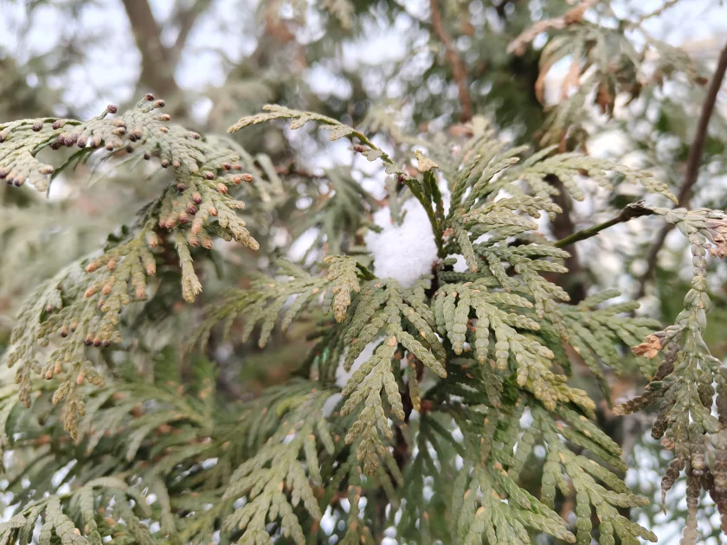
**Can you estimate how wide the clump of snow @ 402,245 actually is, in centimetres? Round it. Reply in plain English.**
About 2 cm, judging by the image.

